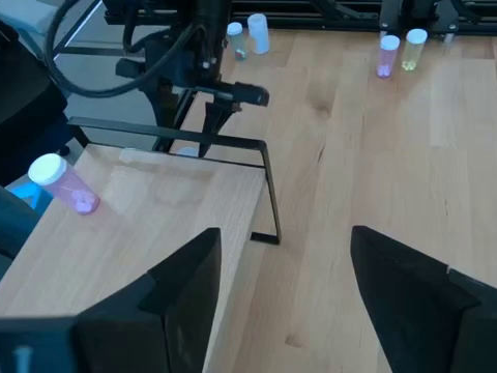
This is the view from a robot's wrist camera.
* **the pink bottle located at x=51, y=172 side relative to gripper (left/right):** Left
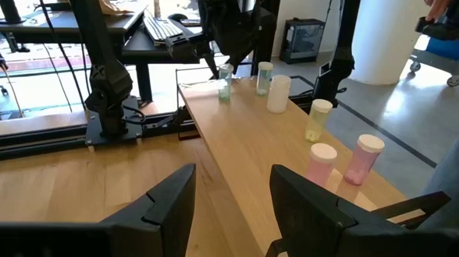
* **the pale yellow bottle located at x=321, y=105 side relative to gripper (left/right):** Right
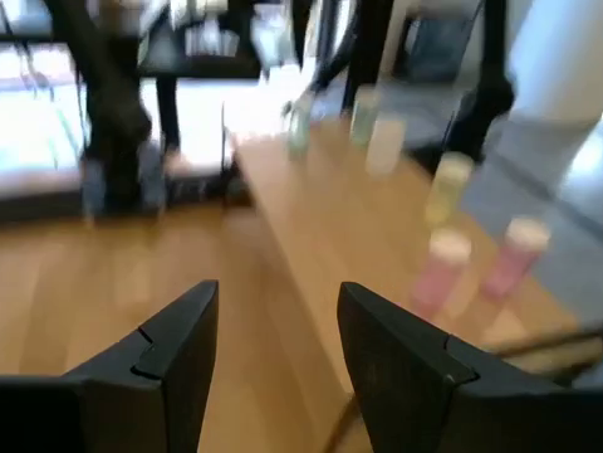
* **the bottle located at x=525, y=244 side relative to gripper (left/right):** Right
